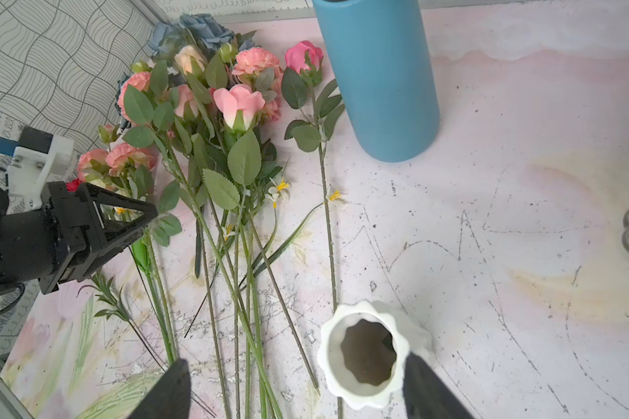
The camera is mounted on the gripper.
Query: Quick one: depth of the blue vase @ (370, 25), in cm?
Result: approximately 24.0 cm
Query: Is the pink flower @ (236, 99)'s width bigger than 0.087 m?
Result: no
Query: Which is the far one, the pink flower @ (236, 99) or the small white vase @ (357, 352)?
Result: the pink flower
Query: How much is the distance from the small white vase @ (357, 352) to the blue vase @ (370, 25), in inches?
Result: approximately 8.2 in
